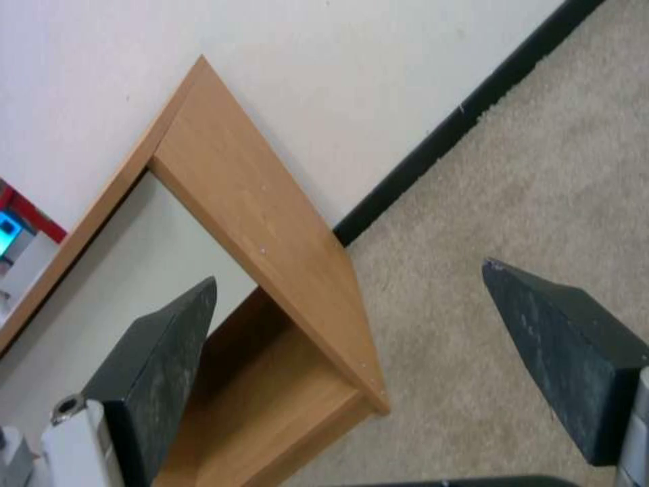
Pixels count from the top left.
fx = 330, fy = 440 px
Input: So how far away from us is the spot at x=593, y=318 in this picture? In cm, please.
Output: Approximately 8.3 centimeters.
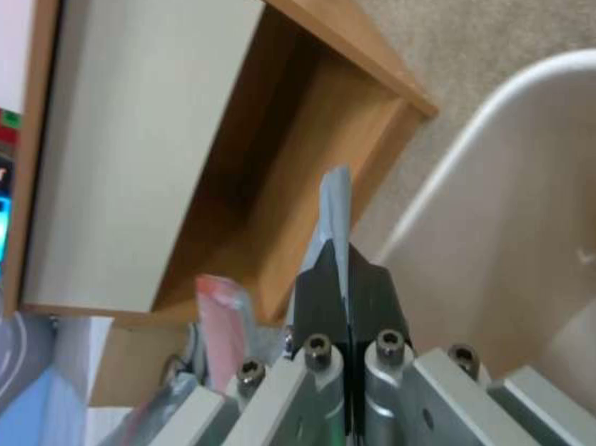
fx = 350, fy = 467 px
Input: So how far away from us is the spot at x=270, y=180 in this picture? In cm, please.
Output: Approximately 69.8 centimeters.
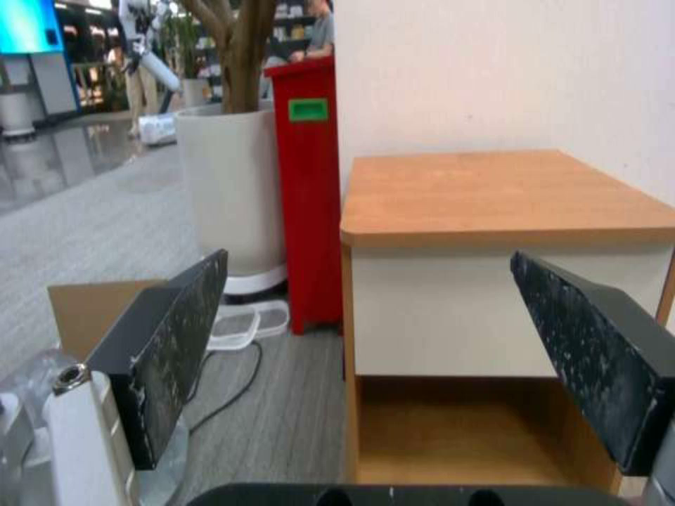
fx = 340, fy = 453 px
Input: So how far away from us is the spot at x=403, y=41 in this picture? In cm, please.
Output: Approximately 65.6 centimeters.
